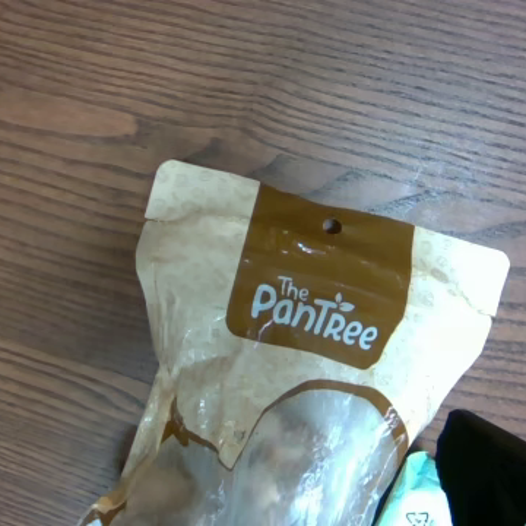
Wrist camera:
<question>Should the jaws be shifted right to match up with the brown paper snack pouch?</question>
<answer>yes</answer>
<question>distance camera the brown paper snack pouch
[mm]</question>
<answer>184</answer>
